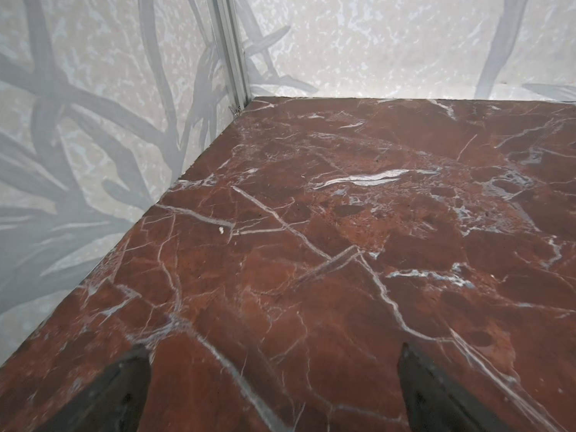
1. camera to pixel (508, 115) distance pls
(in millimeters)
326 mm
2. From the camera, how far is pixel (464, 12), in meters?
0.340 m
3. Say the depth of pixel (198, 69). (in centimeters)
40.3 cm
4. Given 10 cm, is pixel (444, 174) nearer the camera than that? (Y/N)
N
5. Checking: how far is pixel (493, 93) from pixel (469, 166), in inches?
7.8 in
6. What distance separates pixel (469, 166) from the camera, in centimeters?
27.0 cm
